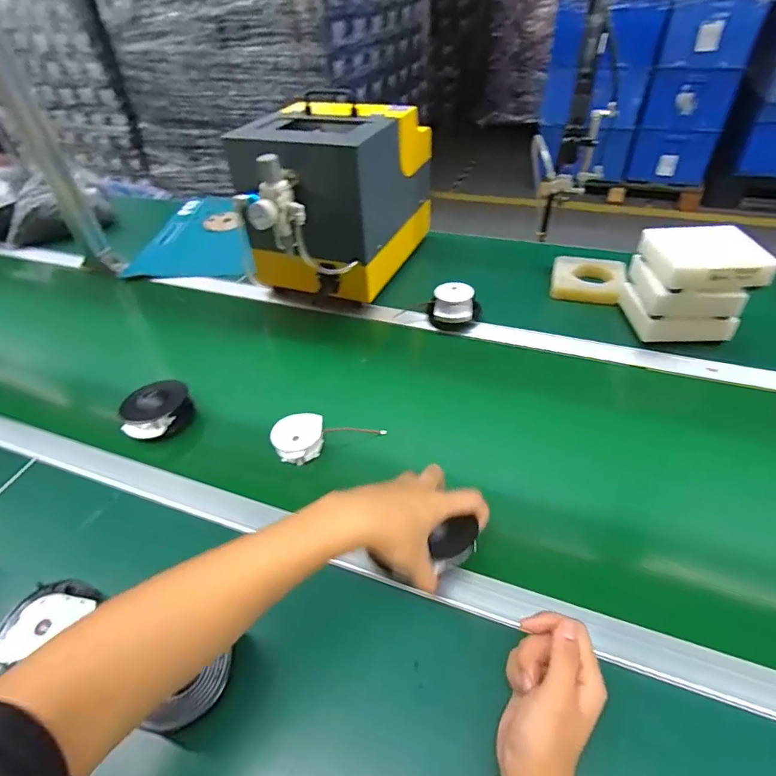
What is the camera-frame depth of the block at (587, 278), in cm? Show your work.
Opposite edges: (550, 276), (623, 284)
Actual size across the view ≈ 13.7 cm
Apparent size = √((623 − 550)² + (284 − 276)²) = 73 px
Focal length ≈ 470 px
Depth = focal length × actual size / apparent size = 470 × 13.7 / 73 = 88.2 cm
